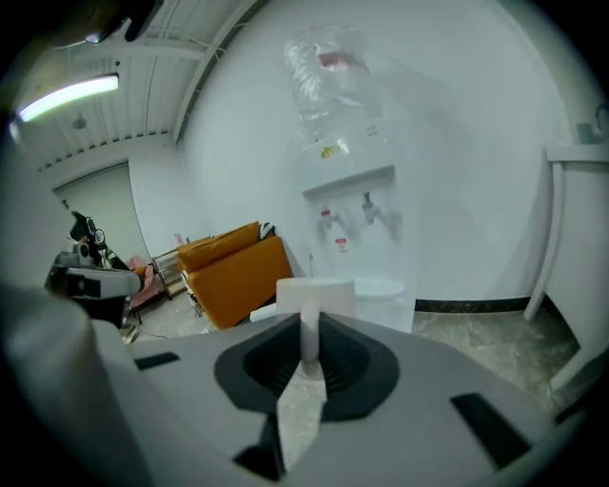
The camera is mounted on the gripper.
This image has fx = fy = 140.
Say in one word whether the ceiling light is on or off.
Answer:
On
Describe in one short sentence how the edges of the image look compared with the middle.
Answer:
The corners fade to black and the view is curved by a wide-angle lens.
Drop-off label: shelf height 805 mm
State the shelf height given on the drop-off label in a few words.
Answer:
805 mm
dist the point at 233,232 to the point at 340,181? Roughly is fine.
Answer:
approximately 0.77m
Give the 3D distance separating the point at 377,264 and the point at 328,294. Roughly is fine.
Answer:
approximately 0.30m
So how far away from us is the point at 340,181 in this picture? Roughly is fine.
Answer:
approximately 0.32m
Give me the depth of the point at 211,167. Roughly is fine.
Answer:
approximately 1.41m
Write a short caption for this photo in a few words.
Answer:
Gripper facing a white water dispenser
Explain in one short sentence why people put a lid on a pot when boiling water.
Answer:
A lid traps heat so the water boils faster.
